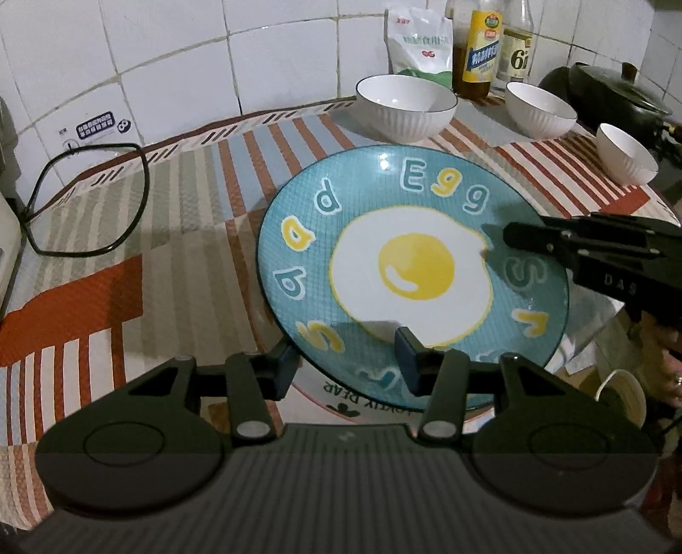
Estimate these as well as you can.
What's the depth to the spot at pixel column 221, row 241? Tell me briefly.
Approximately 26.5 centimeters.

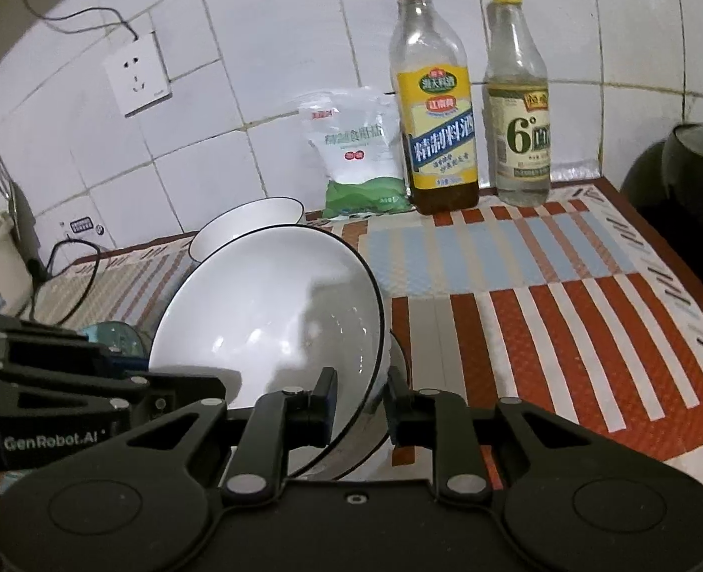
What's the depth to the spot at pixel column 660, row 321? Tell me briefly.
Approximately 21.5 centimeters.

